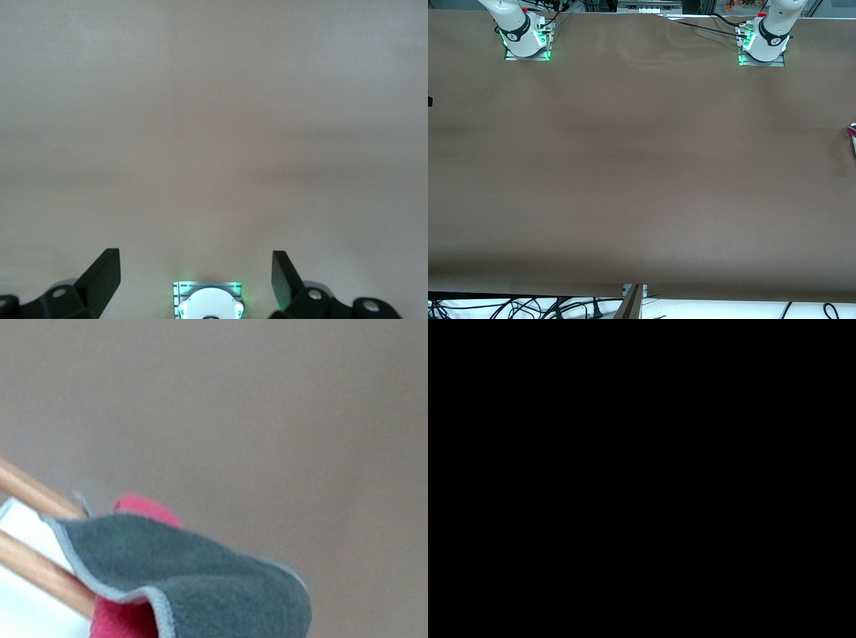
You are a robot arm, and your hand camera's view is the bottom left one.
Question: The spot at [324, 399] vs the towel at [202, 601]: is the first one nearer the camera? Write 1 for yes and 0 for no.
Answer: 0

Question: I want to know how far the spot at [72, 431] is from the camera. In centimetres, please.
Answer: 46.1 cm.

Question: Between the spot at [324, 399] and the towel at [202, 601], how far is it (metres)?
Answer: 0.388 m.

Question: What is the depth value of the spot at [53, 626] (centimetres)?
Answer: 39.6 cm.

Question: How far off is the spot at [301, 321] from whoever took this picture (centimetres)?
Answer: 57.2 cm.

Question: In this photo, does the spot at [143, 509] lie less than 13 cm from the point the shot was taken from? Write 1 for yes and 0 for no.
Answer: 0

